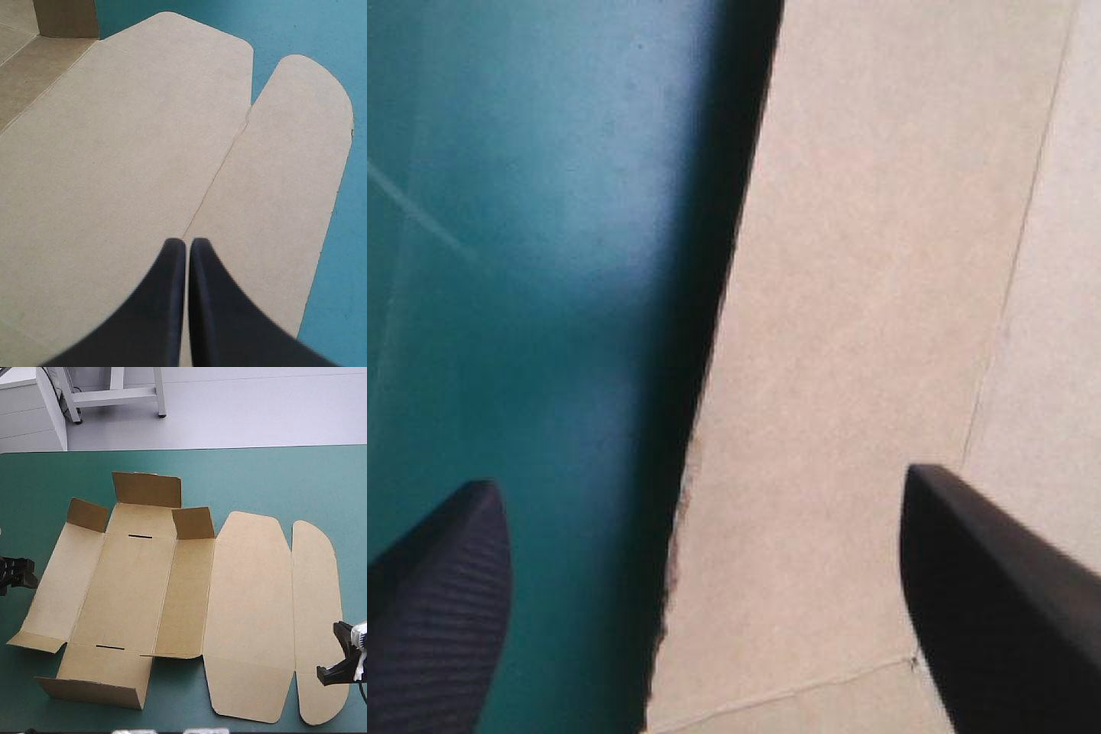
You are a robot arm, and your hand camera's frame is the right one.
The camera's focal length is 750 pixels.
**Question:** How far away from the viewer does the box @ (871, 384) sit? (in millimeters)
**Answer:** approximately 211 mm

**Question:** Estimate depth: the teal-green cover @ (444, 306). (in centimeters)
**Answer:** approximately 18.0 cm

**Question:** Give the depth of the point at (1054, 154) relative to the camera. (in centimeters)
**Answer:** approximately 22.2 cm

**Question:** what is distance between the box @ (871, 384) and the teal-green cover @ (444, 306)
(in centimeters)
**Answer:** approximately 11.4 cm

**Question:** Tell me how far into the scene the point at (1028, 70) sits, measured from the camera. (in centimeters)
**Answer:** approximately 21.5 cm

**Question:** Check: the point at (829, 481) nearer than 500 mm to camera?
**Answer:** yes

